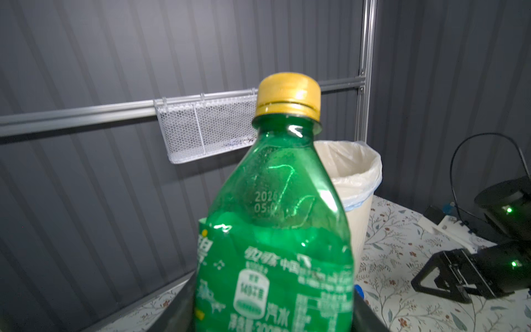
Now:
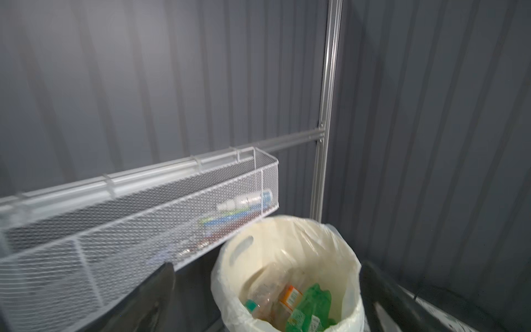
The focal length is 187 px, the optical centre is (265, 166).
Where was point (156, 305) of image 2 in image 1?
on the gripper
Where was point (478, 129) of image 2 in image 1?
out of view
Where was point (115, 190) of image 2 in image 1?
[205, 102]
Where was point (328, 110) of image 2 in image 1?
[369, 56]
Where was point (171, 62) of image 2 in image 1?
[234, 17]
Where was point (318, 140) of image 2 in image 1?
[359, 88]
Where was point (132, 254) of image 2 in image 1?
[216, 131]
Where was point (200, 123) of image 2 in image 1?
[253, 64]
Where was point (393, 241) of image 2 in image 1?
[440, 179]
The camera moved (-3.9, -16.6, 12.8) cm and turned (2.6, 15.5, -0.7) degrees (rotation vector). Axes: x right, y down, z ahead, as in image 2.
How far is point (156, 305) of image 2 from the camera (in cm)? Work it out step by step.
In image 1: it moves with the camera, so can't triangulate
Depth by eye ≈ 8.0 cm
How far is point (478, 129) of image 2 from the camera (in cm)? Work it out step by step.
In image 1: out of view, so can't triangulate
Depth by eye ≈ 45.5 cm
